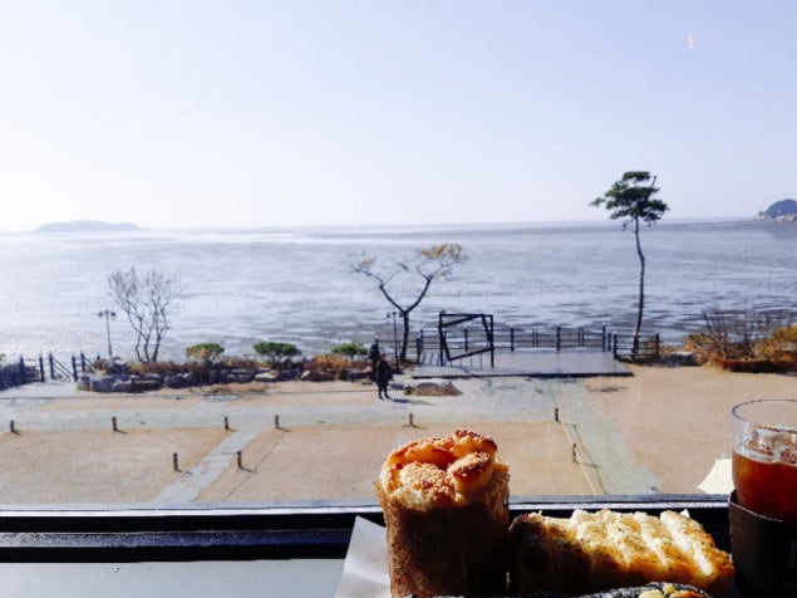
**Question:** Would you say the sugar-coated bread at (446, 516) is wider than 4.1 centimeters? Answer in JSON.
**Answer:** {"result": true}

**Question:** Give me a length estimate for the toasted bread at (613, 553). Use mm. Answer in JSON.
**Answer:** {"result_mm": 141}

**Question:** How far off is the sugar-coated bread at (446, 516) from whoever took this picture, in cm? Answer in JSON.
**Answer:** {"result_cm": 64.0}

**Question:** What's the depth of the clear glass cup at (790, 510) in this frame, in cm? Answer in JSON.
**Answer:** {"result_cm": 60.2}

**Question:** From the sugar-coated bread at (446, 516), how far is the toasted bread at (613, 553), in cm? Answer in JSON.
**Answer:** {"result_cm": 10.9}

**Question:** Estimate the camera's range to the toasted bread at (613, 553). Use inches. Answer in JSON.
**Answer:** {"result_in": 25.1}

